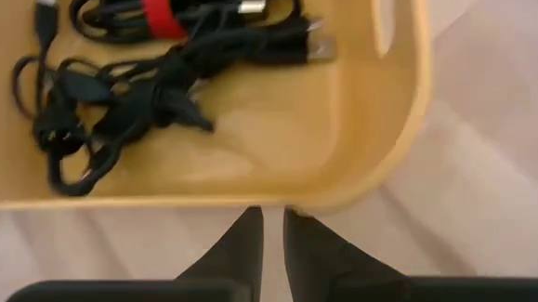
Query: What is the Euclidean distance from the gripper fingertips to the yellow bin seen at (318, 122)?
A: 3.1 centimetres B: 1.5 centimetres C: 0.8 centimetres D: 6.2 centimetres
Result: D
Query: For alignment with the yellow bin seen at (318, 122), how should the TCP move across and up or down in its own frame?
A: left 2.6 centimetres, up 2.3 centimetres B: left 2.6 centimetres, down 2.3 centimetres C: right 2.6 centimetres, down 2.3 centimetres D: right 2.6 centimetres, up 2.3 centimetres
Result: D
